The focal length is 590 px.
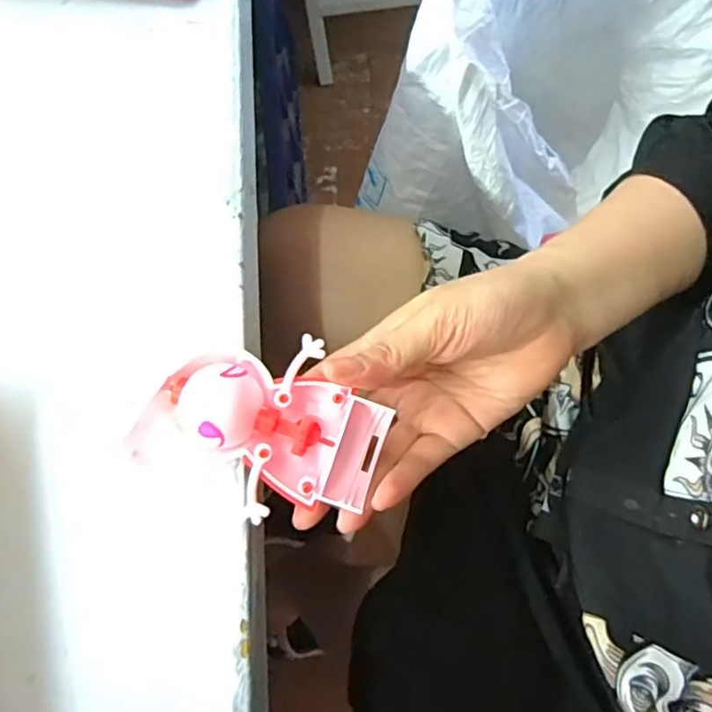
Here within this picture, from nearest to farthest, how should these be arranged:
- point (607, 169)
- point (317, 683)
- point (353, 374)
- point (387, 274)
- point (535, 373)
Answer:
1. point (353, 374)
2. point (535, 373)
3. point (387, 274)
4. point (607, 169)
5. point (317, 683)

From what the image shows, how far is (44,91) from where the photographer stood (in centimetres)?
33.4

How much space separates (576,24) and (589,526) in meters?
0.45

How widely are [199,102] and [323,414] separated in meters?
0.18

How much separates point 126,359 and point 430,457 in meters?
0.15

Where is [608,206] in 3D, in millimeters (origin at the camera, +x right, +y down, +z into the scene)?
(138, -82, 311)

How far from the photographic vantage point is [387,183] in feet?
1.71

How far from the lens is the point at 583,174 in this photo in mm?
640

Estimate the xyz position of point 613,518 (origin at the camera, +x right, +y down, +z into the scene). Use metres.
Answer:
(0.137, 0.085, 0.317)

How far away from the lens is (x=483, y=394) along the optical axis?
0.922 ft

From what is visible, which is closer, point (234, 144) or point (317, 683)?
point (234, 144)

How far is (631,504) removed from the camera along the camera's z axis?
0.32m

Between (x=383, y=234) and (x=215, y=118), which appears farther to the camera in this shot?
(x=383, y=234)

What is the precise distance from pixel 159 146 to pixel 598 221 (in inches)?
9.37

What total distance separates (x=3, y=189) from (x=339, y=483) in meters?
0.24

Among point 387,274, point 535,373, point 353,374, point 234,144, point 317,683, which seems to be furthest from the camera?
point 317,683

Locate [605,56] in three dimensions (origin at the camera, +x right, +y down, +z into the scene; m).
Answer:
(0.250, -0.301, 0.561)

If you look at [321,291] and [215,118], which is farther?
[321,291]

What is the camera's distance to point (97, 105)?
0.33 meters

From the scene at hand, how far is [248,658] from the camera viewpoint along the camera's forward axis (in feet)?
0.83

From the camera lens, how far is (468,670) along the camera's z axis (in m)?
0.43

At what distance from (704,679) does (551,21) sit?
0.51 meters

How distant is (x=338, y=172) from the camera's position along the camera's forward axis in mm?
1129
